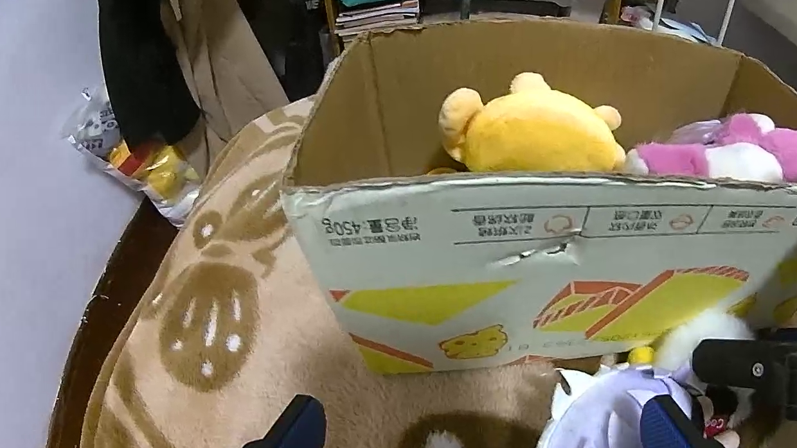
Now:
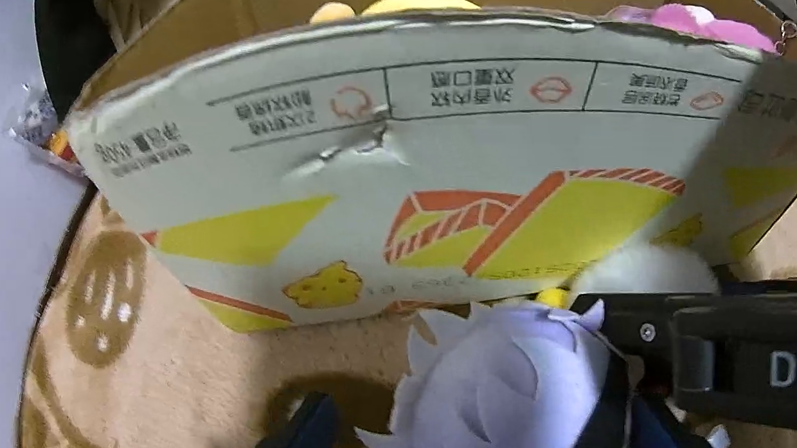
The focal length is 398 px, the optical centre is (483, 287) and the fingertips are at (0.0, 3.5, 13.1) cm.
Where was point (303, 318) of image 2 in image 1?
[444, 365]
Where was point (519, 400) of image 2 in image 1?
[634, 435]
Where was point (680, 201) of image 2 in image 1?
[744, 285]
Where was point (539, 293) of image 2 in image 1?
[631, 351]
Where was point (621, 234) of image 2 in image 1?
[697, 309]
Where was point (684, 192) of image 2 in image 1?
[748, 280]
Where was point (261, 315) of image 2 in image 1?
[408, 361]
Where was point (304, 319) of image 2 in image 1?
[444, 366]
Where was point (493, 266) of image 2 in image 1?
[606, 332]
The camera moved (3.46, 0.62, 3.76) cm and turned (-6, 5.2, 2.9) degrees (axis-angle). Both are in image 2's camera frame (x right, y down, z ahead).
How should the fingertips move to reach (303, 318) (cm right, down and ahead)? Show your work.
Same point in image 1: (444, 365)
Lens distortion: too large to triangulate
Depth ≈ 13.6 cm
Right of the camera ≈ -6.6 cm
Down from the camera ≈ 1.1 cm
Offset = (right, down, depth) − fingertips = (-6.6, 1.1, 13.6) − (0.0, 3.5, 13.1) = (-6.6, -2.4, 0.5) cm
If I closed now, would that point be between the fingertips? no
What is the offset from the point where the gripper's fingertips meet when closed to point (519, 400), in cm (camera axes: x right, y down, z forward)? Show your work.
Same point in image 1: (634, 435)
Lens distortion: too large to triangulate
Depth ≈ 9.3 cm
Right of the camera = (x − centre x) × depth ÷ focal length = (519 − 483) × 9.3 ÷ 398 = 0.8 cm
Down from the camera = (y − centre y) × depth ÷ focal length = (400 − 287) × 9.3 ÷ 398 = 2.6 cm
Offset = (right, down, depth) − fingertips = (0.8, 2.6, 9.3) − (0.0, 3.5, 13.1) = (0.8, -0.9, -3.8) cm
If I closed now, would that point be between the fingertips? maybe
